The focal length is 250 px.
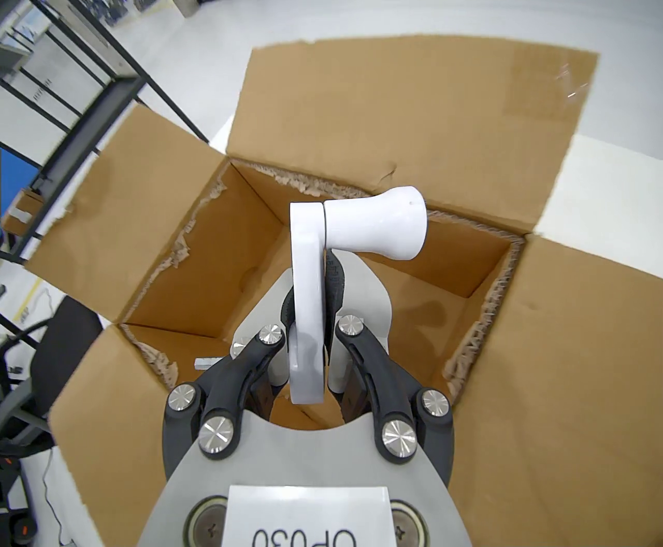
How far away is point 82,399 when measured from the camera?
23.1 cm

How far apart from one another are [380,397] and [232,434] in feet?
0.126

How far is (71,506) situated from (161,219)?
187.1 cm

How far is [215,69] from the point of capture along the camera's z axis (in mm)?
2063

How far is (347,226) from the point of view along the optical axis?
0.109 meters

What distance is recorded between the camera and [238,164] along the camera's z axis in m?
0.290

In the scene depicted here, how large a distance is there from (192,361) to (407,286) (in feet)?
0.883

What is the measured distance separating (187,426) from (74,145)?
1326 millimetres

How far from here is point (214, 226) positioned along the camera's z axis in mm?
312

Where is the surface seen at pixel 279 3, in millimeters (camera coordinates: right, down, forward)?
(-275, -2448, 2057)

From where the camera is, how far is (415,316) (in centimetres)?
30.0

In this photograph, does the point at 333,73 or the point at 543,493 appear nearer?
the point at 543,493

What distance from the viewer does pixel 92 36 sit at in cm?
239.6

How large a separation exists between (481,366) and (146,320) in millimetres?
324

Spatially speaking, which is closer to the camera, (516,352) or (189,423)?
(189,423)

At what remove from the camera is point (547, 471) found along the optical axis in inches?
4.27

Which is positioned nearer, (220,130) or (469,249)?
(469,249)

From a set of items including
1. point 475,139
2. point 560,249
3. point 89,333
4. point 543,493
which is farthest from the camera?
point 89,333

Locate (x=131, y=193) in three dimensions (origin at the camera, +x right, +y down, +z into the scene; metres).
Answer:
(-0.202, -0.088, 0.275)

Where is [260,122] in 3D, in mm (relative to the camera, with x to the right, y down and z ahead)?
(-55, -159, 259)

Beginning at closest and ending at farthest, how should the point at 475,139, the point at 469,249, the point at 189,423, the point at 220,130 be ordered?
the point at 189,423 → the point at 475,139 → the point at 469,249 → the point at 220,130

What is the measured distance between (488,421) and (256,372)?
13.2 cm

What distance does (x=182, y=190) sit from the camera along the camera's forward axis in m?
0.284
